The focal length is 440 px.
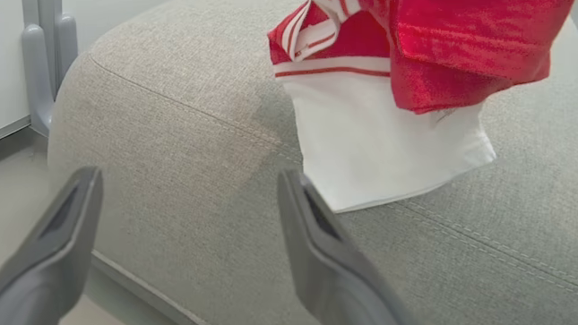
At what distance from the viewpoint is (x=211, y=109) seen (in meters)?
0.38

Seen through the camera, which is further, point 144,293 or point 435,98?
point 144,293

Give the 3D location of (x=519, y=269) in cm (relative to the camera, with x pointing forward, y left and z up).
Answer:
(34.5, -15.6, -7.4)

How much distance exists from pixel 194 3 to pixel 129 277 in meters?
0.33

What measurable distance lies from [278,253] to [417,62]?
0.19 meters

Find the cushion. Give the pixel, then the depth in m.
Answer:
[231, 120], 0.372 m

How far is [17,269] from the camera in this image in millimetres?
68

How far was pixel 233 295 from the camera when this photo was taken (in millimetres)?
407

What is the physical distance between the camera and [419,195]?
35.5cm

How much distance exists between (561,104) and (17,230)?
0.69 meters

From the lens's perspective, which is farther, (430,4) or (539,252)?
(539,252)

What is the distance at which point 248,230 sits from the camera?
1.212 ft

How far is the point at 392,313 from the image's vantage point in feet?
0.25

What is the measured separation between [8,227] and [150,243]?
1.078ft

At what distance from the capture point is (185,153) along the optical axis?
37.1cm

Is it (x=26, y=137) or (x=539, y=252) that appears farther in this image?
(x=26, y=137)

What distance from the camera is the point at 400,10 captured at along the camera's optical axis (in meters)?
0.24

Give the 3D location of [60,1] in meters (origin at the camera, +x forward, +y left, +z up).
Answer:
(0.645, 0.367, 0.269)
